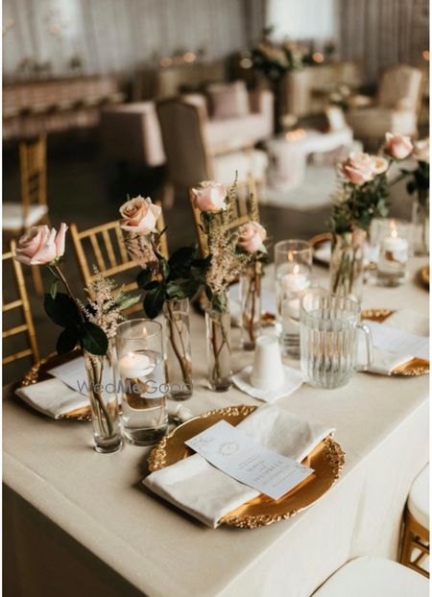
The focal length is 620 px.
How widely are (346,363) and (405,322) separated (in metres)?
0.40

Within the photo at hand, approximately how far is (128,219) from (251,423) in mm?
502

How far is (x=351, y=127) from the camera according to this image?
7.96 m

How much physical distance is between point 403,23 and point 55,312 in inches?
400

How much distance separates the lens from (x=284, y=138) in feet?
20.4

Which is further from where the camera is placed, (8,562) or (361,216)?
(361,216)

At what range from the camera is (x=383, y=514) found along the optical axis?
4.62 feet

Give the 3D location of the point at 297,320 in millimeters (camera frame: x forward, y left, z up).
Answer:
(1649, -217, -58)

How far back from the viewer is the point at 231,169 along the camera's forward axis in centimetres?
541

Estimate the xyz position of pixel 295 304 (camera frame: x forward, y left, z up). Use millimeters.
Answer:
(1645, -212, -17)

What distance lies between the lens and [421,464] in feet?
5.11

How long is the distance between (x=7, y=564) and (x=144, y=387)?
1.76 feet

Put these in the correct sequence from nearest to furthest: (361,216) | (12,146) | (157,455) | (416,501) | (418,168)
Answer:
(157,455) < (416,501) < (361,216) < (418,168) < (12,146)

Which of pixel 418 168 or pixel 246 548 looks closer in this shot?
pixel 246 548

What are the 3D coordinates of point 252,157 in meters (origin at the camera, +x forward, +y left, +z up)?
(5.62, -0.34, 1.28)

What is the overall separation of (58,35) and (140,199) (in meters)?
8.35

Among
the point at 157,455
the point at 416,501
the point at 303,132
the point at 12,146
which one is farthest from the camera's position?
the point at 12,146

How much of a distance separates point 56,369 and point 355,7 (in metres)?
10.1

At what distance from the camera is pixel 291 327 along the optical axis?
1.65 m

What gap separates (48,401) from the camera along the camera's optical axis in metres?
1.43

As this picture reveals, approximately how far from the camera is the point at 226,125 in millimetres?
6996

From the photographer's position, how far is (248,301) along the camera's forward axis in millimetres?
1683

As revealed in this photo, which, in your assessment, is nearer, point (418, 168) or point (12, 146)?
point (418, 168)
